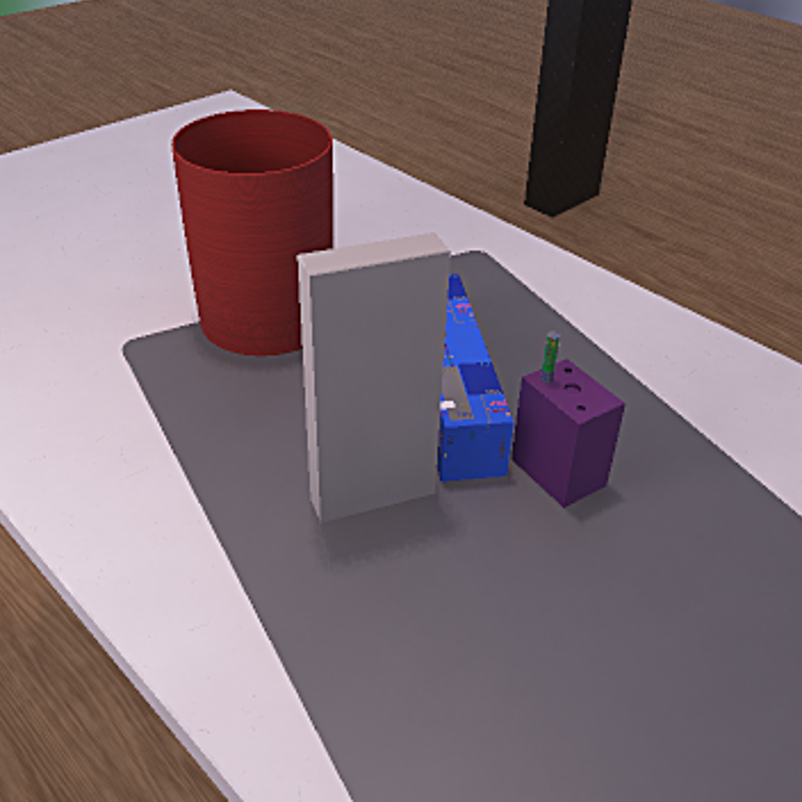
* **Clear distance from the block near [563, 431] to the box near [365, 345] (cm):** 6.9 centimeters
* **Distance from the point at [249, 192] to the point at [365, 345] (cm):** 20.4 centimeters
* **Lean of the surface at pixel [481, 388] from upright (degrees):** 90 degrees
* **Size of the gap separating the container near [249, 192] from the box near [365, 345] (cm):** 17.5 centimeters
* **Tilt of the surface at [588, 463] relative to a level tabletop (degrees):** 90 degrees
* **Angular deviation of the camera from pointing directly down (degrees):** 51 degrees
